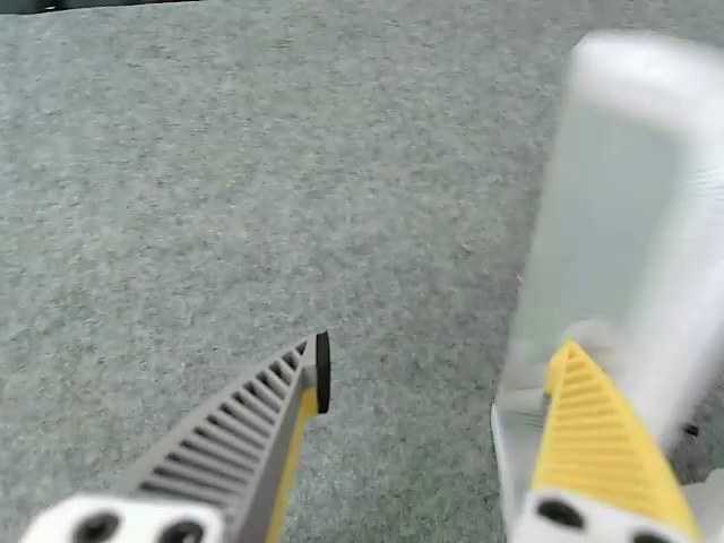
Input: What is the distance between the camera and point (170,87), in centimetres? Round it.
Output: About 42 cm.
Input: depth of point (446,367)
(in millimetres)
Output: About 332 mm.
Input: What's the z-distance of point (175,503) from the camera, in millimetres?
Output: About 78 mm.
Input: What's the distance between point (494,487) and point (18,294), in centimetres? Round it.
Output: About 31 cm.
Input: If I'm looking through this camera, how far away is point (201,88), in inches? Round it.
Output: About 17 in.
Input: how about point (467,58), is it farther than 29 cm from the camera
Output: Yes.
